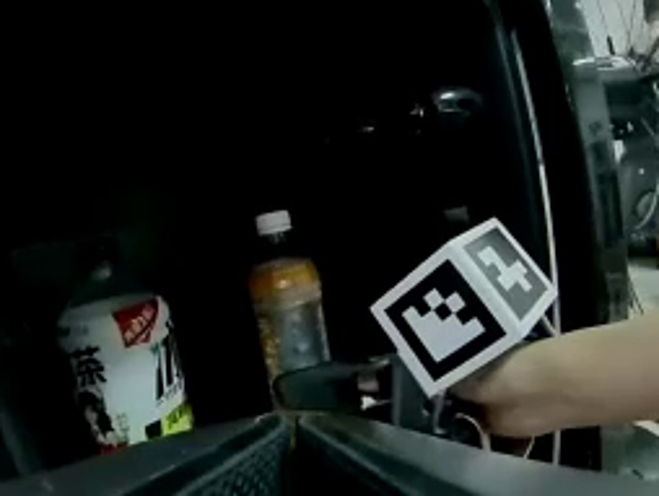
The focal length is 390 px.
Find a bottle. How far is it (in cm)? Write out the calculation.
Position in the image: (284, 284)
Edges: (252, 301), (321, 287)
Apparent size = √((321 - 252)² + (301 - 287)²) = 70 px
Physical size ≈ 5.8 cm
Depth = focal length × physical size / apparent size = 390 × 5.8 / 70 = 32.3 cm
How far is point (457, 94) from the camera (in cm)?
25.9
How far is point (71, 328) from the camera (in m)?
0.23
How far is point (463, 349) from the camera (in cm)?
20.6
